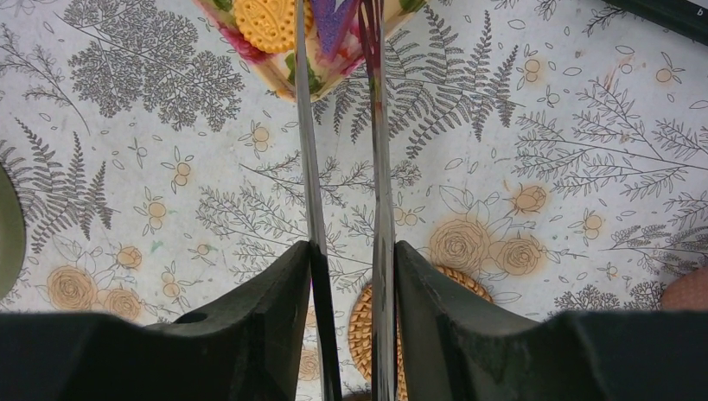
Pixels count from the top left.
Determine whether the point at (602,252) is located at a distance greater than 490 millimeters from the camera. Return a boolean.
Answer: False
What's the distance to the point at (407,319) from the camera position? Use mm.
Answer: 106 millimeters
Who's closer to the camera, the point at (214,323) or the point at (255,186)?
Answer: The point at (214,323)
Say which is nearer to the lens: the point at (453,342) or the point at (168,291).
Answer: The point at (453,342)
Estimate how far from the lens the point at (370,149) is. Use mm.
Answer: 247 millimeters
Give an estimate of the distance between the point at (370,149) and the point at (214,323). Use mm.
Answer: 191 millimeters
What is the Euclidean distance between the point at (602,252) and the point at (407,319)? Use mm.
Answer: 207 millimeters
